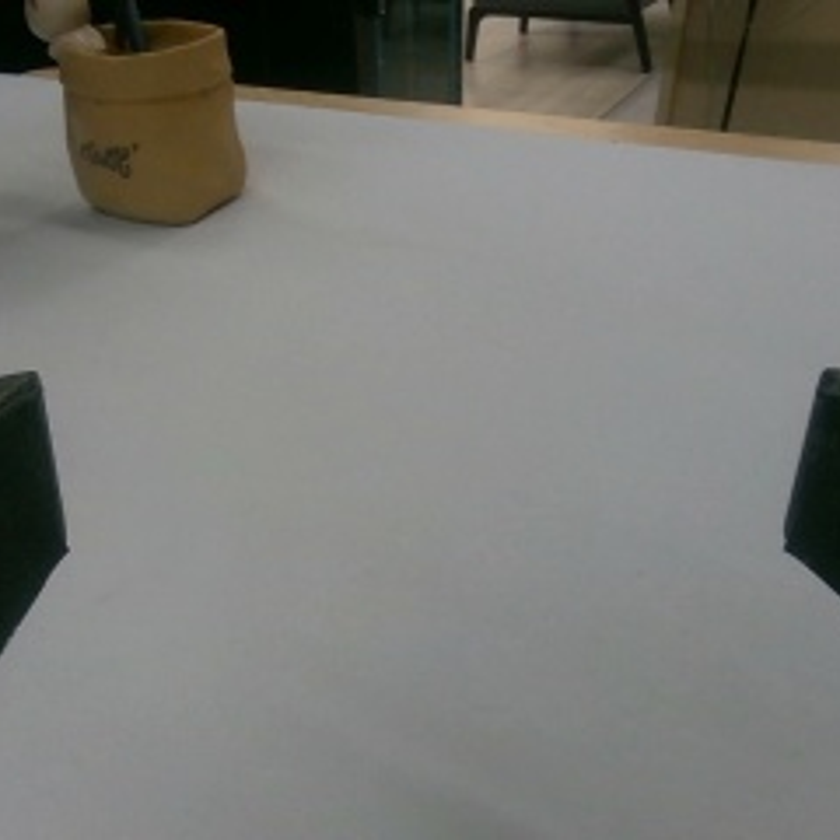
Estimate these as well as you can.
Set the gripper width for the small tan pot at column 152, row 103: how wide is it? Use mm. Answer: 79
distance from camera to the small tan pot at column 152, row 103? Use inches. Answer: 13.0
